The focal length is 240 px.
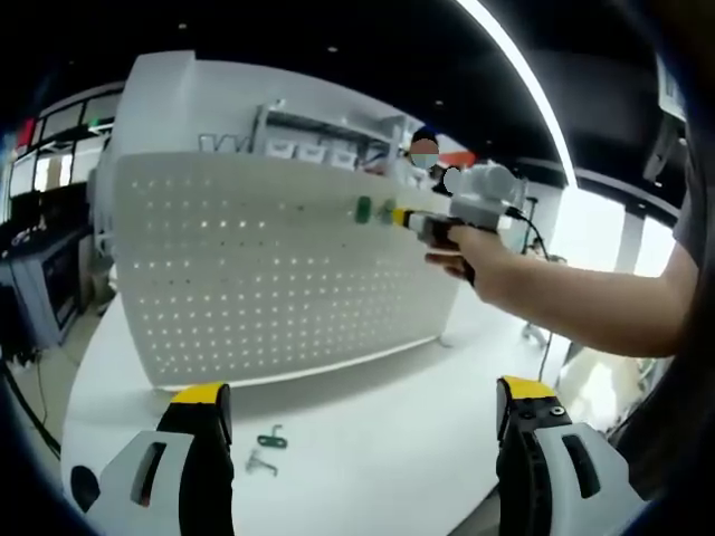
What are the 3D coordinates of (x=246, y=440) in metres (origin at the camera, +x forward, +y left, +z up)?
(0.252, 0.167, -0.244)

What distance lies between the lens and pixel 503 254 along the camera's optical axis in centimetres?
21.8

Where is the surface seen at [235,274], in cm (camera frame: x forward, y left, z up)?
(29.1, 17.1, -0.2)

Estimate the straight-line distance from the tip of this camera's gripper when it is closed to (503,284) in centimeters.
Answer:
17.8

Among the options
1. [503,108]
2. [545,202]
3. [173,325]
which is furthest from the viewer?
[545,202]

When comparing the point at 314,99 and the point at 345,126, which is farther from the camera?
the point at 314,99

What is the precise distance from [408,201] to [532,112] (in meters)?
3.526

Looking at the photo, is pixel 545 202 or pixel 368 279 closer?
pixel 368 279

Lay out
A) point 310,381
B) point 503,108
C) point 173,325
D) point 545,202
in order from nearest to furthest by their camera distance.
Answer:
point 173,325 < point 310,381 < point 503,108 < point 545,202

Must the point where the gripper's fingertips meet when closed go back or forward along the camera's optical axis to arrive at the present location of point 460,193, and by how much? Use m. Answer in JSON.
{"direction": "forward", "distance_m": 0.127}

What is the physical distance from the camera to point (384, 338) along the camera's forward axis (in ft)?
1.679

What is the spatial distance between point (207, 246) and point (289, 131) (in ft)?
8.591

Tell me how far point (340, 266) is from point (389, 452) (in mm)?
309

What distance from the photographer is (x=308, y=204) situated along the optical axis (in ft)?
1.030

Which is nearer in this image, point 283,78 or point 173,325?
point 173,325

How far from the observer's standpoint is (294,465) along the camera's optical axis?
237 millimetres

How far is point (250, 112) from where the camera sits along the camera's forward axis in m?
1.983

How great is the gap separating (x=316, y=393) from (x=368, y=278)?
23.0 cm

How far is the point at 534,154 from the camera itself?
3281mm

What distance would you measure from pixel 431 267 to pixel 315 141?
2.609 metres

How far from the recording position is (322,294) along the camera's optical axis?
0.380 metres

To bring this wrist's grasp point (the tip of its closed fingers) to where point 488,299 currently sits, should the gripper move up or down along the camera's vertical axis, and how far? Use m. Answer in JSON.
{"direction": "up", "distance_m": 0.021}

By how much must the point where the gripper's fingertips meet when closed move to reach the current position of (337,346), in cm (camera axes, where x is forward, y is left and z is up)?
(31.8, 4.2, -9.2)

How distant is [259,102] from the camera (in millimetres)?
1980

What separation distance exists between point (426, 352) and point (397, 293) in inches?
8.15

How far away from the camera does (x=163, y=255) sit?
0.225 m

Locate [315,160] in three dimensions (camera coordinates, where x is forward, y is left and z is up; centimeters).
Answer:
(207.6, 43.5, 108.5)
